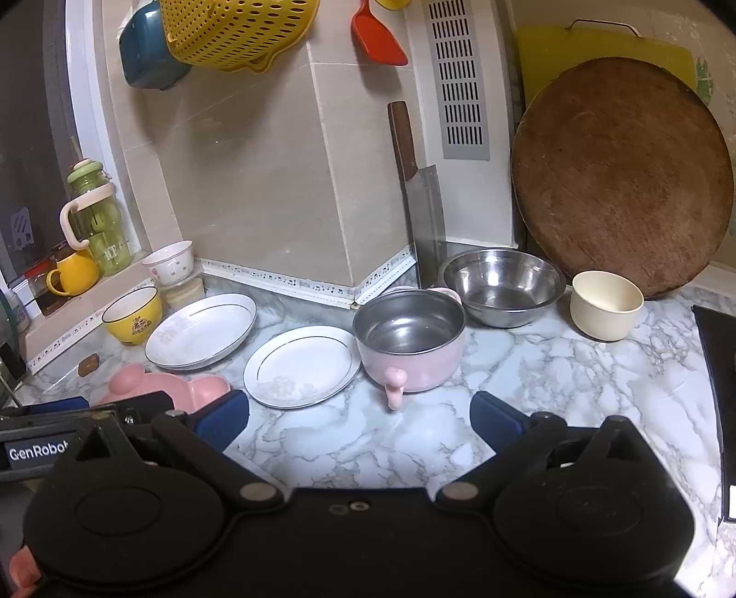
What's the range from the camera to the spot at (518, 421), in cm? 10 cm
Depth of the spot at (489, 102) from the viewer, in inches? 17 in
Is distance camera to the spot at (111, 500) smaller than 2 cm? No
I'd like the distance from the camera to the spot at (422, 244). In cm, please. 53 cm
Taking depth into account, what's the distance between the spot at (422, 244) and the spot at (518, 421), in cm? 46 cm
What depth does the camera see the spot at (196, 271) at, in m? 0.63 m
